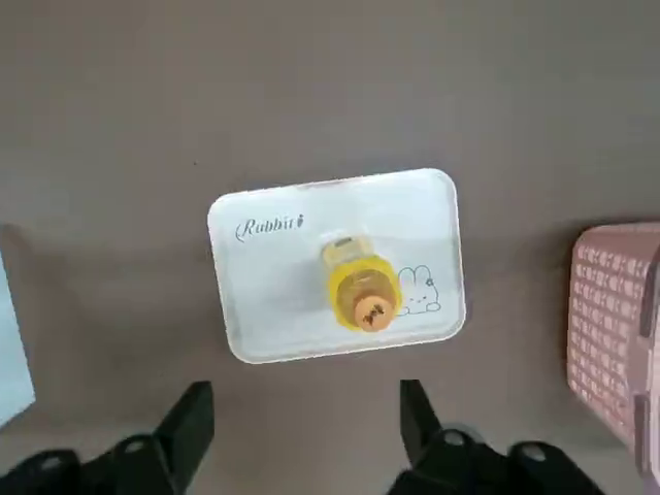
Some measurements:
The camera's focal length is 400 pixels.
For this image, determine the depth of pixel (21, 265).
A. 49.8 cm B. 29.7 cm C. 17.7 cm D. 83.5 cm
A
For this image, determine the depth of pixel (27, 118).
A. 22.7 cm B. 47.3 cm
B
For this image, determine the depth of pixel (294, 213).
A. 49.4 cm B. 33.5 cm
A
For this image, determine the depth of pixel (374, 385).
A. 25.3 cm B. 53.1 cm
B
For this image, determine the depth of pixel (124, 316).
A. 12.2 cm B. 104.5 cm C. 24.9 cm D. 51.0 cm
D
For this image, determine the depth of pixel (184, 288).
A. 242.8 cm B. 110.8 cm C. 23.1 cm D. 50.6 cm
D
